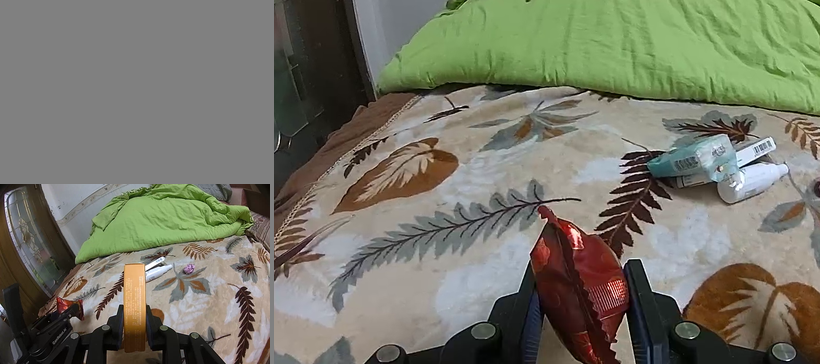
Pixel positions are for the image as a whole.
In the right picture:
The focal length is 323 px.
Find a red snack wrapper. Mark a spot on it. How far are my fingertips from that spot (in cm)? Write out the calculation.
Where the fingertips would meet: at (586, 270), depth ≈ 13.1 cm
Red snack wrapper: at (580, 288), depth ≈ 8.7 cm
Ahead = object depth − fingertip depth = 8.7 − 13.1 = -4.4 cm
Right of the fingertips ≈ -0.1 cm
Down from the fingertips ≈ -0.6 cm
Straight-line distance = √(ahead² + right² + down²) = √((-4.4)² + (-0.1)² + (-0.6)²) = 4.4 cm
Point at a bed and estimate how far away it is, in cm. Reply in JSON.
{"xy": [404, 257], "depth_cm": 24.2}
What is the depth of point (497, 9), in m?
0.52
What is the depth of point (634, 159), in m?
0.35
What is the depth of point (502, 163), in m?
0.35
